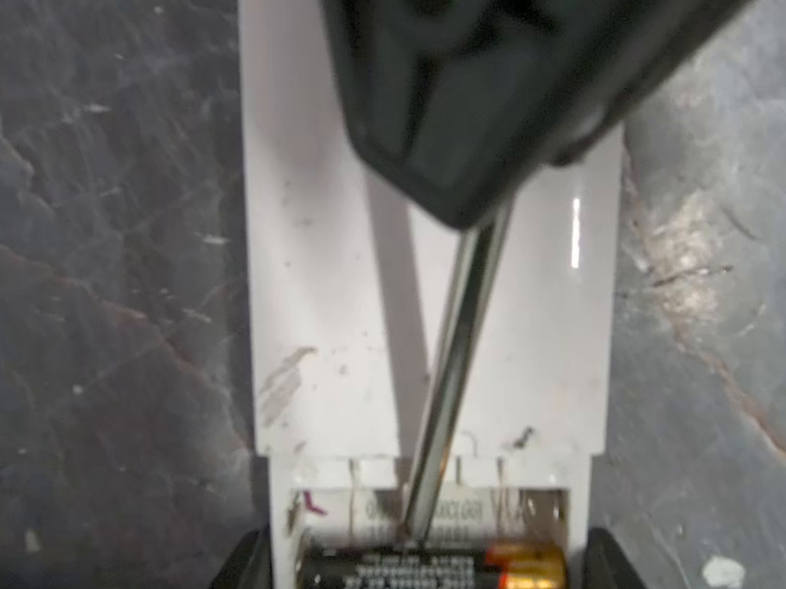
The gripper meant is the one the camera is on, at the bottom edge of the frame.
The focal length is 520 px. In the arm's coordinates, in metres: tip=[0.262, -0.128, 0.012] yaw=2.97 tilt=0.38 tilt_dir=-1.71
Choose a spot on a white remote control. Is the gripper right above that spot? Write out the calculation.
White remote control: at (332, 298)
Spot straight below the gripper: (422, 567)
Offset right in the image ≈ -0.012 m
Offset up in the image ≈ 0.048 m
Image right, in the arm's axes = (cos(yaw), sin(yaw)) = (cos(2.97), sin(2.97)) = (-0.985, 0.171)
Image up, in the arm's axes = (-sin(yaw), cos(yaw)) = (-0.171, -0.985)
Move = offset right × image right + offset up × image up = -0.012 × (-0.985, 0.171) + 0.048 × (-0.171, -0.985) = (0.004, -0.049) m
Target = tip + move = (0.262, -0.128) + (0.004, -0.049) = (0.266, -0.177) m
Distance to move = √(0.004² + (-0.049)²) = 0.049 m
Lined up (within 0.02 m)? 0.049 ≥ 0.02, so no
